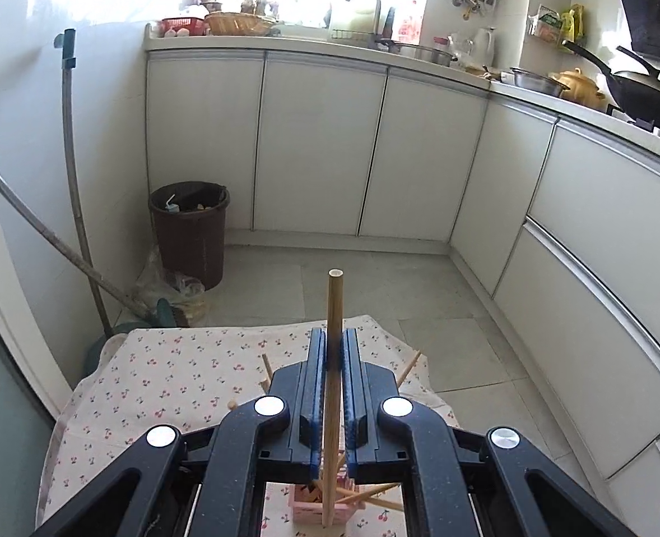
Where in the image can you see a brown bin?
(190, 231)

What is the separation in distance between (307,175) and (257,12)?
0.90 m

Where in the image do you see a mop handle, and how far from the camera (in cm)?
(78, 203), 51.3 cm

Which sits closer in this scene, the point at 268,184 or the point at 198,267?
the point at 198,267

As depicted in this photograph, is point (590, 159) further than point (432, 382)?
No

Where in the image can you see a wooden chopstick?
(333, 315)

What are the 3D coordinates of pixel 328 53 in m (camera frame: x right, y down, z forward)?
(-0.008, -0.665, 0.926)

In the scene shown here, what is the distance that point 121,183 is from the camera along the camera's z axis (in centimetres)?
87.0

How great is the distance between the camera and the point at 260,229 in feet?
4.17

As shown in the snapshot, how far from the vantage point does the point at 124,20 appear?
627 millimetres

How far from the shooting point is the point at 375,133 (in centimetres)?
110.7

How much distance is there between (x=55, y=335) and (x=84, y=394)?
0.21 m

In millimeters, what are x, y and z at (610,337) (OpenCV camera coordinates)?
(641, 166, 590)

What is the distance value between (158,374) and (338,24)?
1.47m

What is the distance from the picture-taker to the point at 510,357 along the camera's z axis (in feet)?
3.23

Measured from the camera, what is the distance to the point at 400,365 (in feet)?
1.89

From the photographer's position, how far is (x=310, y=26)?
130.9cm

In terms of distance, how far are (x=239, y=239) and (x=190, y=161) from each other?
35.1 cm

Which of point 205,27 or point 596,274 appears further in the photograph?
point 205,27

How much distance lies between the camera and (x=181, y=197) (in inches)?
41.16

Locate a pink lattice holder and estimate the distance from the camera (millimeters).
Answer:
(305, 512), 306 millimeters
